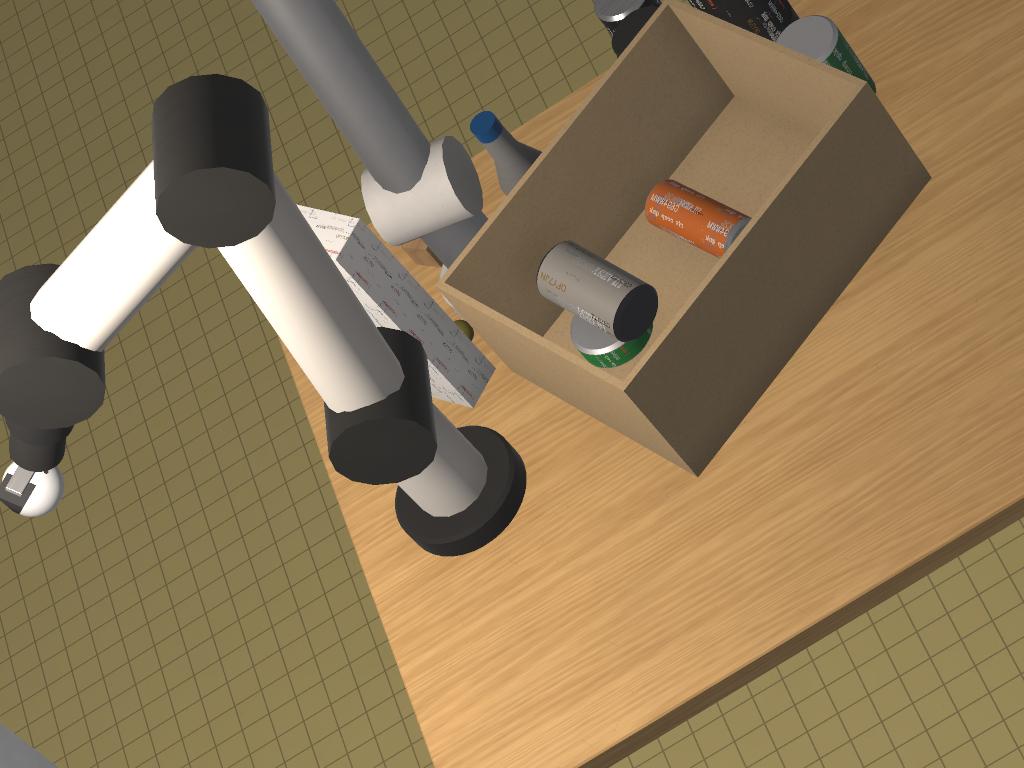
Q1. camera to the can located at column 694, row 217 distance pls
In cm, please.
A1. 351 centimetres

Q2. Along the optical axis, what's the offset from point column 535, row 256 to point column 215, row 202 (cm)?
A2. -50 centimetres

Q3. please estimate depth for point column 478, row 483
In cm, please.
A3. 347 centimetres

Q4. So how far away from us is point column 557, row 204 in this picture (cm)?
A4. 353 centimetres

